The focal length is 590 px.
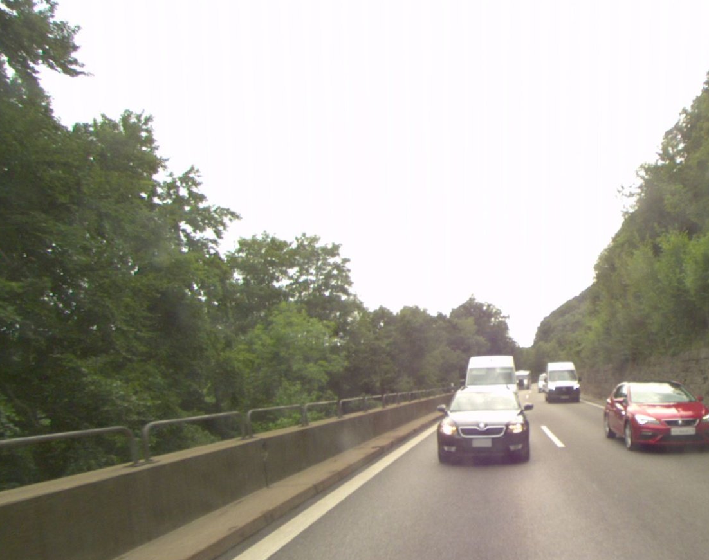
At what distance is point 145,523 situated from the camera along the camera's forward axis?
5742mm

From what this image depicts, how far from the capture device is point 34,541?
458 centimetres

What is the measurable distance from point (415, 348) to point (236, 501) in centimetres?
4528

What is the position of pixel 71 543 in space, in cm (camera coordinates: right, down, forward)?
(-212, 206, 486)

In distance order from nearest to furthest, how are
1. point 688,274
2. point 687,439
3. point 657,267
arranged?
point 687,439, point 688,274, point 657,267

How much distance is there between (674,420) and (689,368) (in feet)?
23.5

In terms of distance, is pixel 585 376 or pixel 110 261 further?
pixel 585 376

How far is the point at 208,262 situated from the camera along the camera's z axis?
85.3ft

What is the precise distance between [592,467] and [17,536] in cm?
847

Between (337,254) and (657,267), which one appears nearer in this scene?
(657,267)

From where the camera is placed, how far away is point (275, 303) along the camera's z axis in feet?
139

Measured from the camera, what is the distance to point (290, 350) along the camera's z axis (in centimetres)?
3643

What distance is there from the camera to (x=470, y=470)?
33.4 ft

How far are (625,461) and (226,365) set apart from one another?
21174 mm

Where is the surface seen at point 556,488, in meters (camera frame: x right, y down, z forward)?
(3.01, 3.09, 8.03)

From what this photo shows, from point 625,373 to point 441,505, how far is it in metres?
24.3

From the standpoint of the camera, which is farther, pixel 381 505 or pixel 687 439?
pixel 687 439

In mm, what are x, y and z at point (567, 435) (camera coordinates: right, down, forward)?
(5962, 4292, 15213)

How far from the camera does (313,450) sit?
413 inches

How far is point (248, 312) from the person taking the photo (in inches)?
1798

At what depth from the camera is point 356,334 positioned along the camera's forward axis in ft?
150

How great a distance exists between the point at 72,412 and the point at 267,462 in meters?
7.17

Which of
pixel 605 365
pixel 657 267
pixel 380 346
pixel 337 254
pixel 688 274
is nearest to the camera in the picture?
pixel 688 274
